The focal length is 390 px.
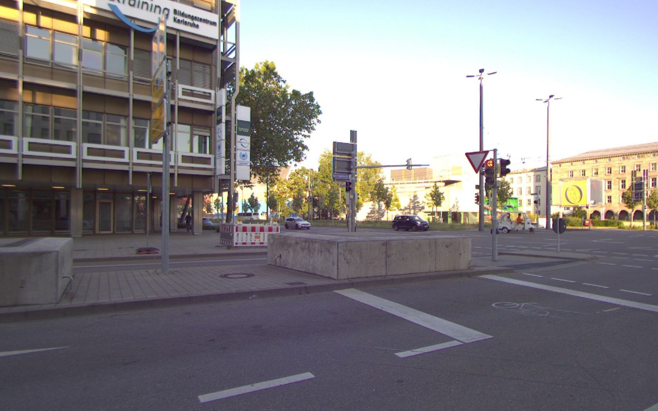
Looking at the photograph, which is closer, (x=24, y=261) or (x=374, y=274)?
(x=24, y=261)

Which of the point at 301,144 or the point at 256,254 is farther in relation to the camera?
the point at 301,144

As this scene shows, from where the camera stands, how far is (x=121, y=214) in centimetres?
3863

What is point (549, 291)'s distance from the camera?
722cm

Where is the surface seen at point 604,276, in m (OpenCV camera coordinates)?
(6.43, 1.59, 9.12)

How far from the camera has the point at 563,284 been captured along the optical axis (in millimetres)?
8050

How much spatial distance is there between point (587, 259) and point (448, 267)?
19.3ft

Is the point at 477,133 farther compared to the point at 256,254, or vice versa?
the point at 477,133

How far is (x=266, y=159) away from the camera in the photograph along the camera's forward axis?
47.8 metres

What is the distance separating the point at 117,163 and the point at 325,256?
18464 mm

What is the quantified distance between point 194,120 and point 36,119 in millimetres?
10138

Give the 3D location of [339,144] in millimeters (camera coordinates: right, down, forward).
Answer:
(738, -4269, 28114)

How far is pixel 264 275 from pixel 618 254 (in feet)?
41.9

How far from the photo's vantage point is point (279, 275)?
803 cm

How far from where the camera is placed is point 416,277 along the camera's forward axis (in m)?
8.30

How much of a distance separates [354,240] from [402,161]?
24125 mm

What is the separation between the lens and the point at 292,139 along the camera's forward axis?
113 ft

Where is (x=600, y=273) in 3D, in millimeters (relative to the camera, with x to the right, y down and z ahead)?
(6556, 1577, 9420)

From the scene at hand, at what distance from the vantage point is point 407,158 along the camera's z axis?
1257 inches

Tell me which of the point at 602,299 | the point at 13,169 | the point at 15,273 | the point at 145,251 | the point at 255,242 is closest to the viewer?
the point at 15,273

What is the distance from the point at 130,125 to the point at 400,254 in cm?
2090

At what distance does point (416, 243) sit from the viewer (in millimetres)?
8754

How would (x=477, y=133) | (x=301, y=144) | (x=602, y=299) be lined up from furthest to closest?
1. (x=301, y=144)
2. (x=477, y=133)
3. (x=602, y=299)
